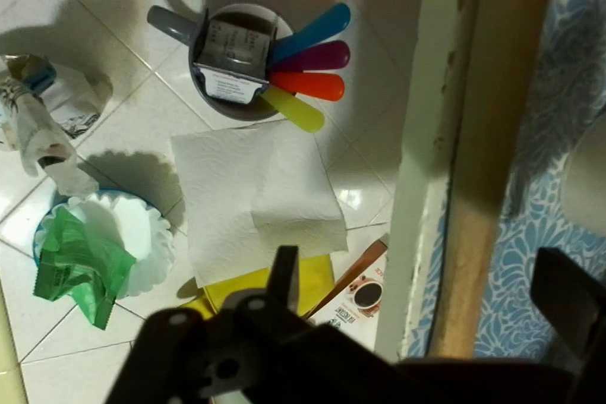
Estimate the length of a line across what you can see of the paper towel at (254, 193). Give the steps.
Physical size ~ 17.5 cm
Edge pixels: (186, 211), (326, 176)
Apparent size = sqrt((326 - 186)**2 + (211 - 176)**2) = 144 px
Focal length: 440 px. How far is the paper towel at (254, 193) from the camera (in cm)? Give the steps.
Depth = focal length * physical size / apparent size = 440 * 17.5 / 144 = 53.5 cm
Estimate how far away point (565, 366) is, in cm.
23.1
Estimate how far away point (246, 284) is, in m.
0.524
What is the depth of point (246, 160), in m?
0.491
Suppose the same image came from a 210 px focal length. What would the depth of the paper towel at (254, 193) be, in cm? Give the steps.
Depth = focal length * physical size / apparent size = 210 * 17.5 / 144 = 25.5 cm
